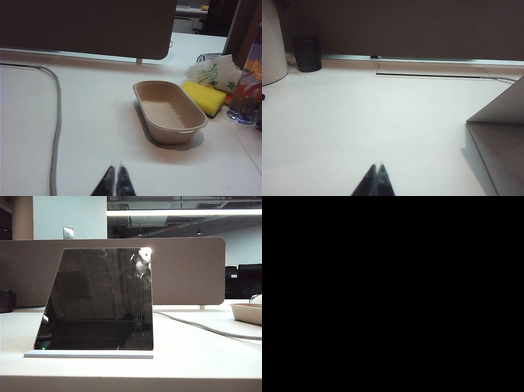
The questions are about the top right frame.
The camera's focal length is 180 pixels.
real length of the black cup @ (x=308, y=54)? 4.3 in
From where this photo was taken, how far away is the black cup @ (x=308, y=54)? 22.0 in
